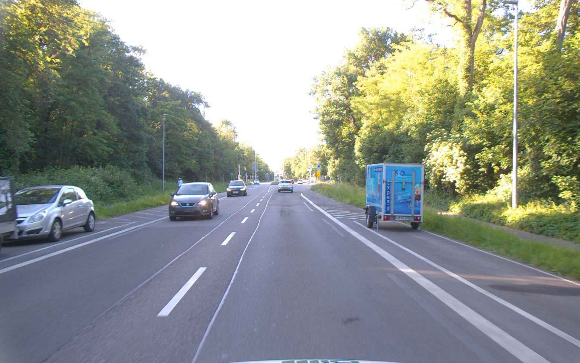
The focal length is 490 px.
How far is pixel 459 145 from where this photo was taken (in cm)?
2636

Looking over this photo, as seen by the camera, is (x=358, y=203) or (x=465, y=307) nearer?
(x=465, y=307)

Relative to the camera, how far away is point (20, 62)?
22.5 meters

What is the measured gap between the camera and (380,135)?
1802 inches

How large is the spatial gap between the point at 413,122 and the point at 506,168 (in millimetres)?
9696

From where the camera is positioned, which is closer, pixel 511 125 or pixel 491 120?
pixel 511 125

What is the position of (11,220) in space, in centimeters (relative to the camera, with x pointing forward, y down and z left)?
(1061, 87, 615)

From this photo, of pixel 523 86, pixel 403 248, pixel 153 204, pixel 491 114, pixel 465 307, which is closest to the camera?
pixel 465 307

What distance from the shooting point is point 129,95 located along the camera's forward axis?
4874 cm

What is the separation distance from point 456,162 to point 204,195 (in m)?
14.2

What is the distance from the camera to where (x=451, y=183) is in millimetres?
27803

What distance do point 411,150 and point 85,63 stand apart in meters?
26.7

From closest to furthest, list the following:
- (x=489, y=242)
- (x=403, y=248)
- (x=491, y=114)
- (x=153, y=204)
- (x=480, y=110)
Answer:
1. (x=403, y=248)
2. (x=489, y=242)
3. (x=491, y=114)
4. (x=480, y=110)
5. (x=153, y=204)

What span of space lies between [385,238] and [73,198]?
357 inches

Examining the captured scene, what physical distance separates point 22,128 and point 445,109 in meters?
25.2

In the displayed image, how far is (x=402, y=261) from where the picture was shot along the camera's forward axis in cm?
943

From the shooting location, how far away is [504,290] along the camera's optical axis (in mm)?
7001

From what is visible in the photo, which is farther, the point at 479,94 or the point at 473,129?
the point at 479,94

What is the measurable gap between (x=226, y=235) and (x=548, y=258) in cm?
803

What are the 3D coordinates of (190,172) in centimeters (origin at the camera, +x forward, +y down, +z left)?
(7868, -91, 1678)

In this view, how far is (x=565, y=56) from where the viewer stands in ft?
70.6

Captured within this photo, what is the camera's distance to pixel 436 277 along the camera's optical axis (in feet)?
26.2

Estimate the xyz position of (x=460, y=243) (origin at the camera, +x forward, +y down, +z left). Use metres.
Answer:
(12.72, 1.60, -4.32)
